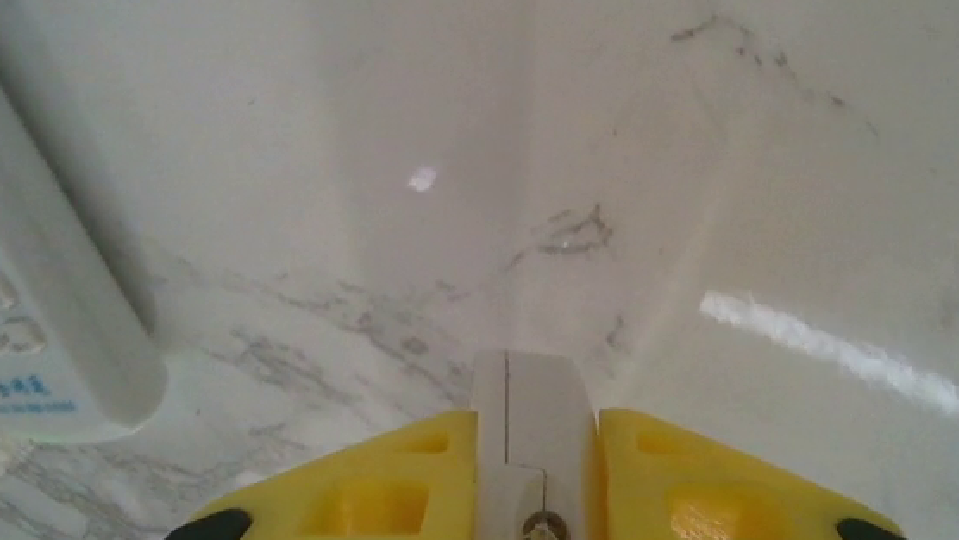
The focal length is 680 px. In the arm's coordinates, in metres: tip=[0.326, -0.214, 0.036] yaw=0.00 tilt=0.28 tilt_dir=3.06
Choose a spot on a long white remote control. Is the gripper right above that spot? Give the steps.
Long white remote control: pixel (78, 373)
Spot straight below the gripper: (588, 332)
Error right in the image ≈ -0.102 m
Error up in the image ≈ -0.019 m
Image right, in the arm's axes = (cos(yaw), sin(yaw)) = (cos(0.00), sin(0.00)) = (1.000, 0.000)
Image up, in the arm's axes = (-sin(yaw), cos(yaw)) = (0.000, 1.000)
Move = error right * image right + error up * image up = -0.102 * (1.000, 0.000) + (-0.019) * (0.000, 1.000) = (-0.102, -0.019) m
New position = tip + move = (0.326, -0.214) + (-0.102, -0.019) = (0.224, -0.233) m
Distance to move = sqrt((-0.102)^2 + (-0.019)^2) = 0.104 m
Lined up (within 0.02 m)? 0.104 >= 0.02, so no
